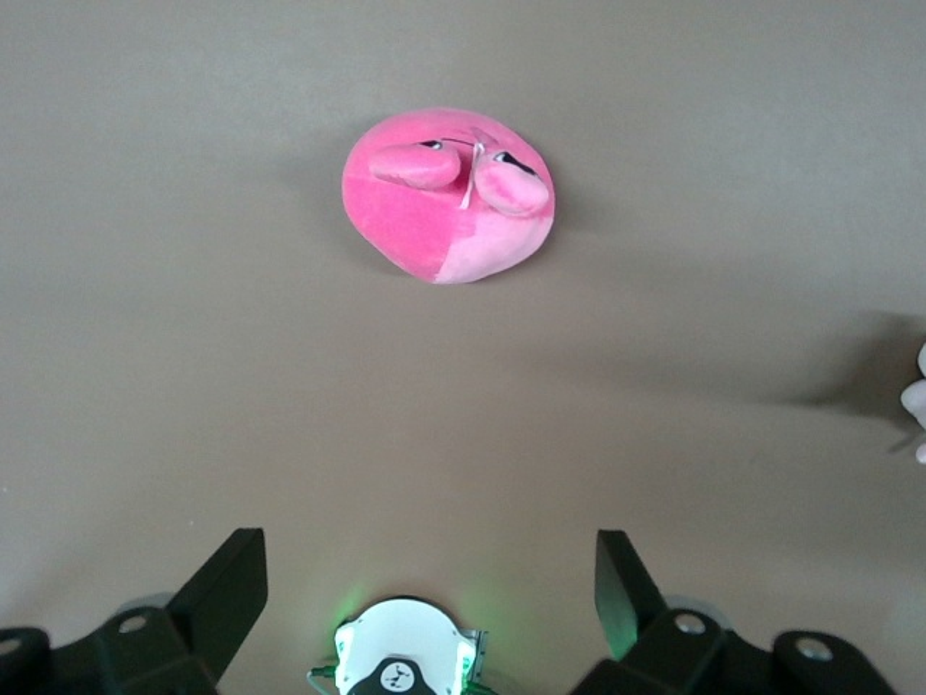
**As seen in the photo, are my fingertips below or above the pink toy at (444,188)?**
below

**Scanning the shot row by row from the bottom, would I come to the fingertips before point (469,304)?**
yes

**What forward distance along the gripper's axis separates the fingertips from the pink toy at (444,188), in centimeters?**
25.9

